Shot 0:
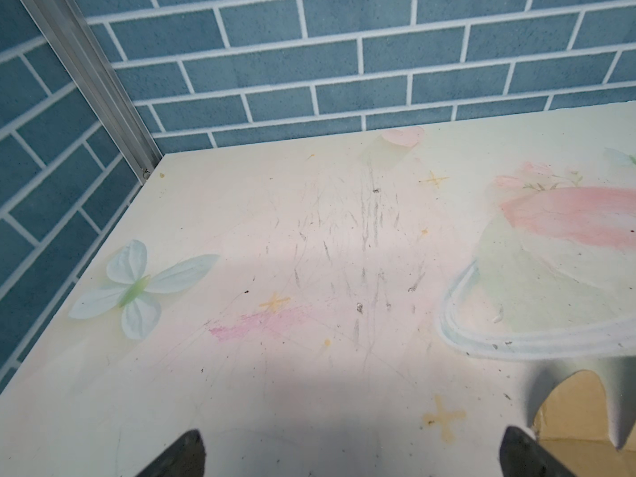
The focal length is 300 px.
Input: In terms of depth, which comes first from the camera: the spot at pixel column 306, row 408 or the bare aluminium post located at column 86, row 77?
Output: the spot at pixel column 306, row 408
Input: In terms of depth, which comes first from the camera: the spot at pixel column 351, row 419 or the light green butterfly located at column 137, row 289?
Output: the spot at pixel column 351, row 419
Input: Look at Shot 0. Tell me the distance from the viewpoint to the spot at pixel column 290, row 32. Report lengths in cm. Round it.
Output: 37 cm
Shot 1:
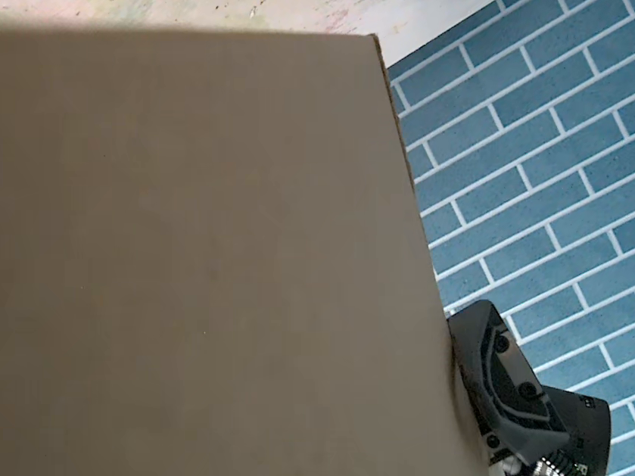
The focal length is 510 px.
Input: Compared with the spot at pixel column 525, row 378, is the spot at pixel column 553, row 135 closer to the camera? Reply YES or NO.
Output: NO
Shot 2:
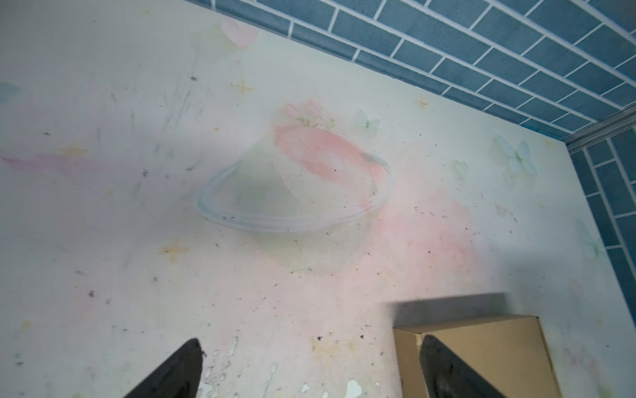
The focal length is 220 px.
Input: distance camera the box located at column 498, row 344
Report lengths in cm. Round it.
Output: 27 cm
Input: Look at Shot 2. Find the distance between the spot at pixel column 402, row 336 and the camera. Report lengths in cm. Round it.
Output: 26 cm
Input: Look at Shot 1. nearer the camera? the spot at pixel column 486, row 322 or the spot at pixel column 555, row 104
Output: the spot at pixel column 486, row 322
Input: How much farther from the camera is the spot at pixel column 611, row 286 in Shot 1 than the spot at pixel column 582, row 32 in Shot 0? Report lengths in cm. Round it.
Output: 32 cm
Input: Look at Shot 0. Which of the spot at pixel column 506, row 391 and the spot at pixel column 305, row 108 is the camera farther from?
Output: the spot at pixel column 305, row 108
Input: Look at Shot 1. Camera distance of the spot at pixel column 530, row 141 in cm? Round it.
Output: 67 cm
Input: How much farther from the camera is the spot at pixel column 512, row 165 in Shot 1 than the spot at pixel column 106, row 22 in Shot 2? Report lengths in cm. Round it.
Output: 40 cm
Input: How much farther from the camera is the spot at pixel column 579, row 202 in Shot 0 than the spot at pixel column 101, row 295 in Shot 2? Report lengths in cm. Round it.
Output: 5 cm
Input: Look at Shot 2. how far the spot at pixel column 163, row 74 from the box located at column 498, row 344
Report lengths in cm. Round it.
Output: 51 cm
